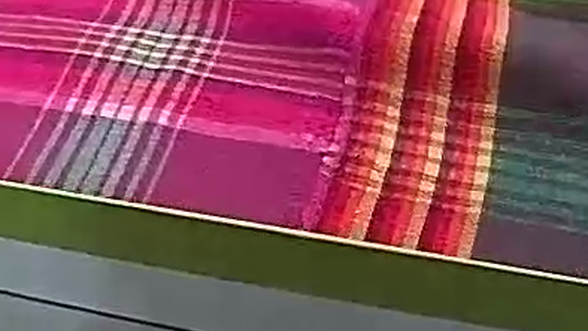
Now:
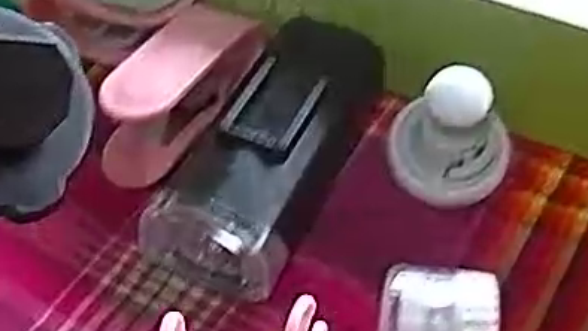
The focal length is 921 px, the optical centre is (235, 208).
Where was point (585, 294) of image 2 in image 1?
out of view
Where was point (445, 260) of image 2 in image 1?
out of view
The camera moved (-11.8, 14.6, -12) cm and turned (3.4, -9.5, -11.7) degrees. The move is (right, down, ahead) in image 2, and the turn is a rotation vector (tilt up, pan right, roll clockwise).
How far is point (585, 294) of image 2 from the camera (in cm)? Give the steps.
Same point in image 1: out of view, so can't triangulate
Depth: about 17.3 cm
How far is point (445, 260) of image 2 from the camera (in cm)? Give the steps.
Same point in image 1: out of view, so can't triangulate
Depth: about 18.2 cm
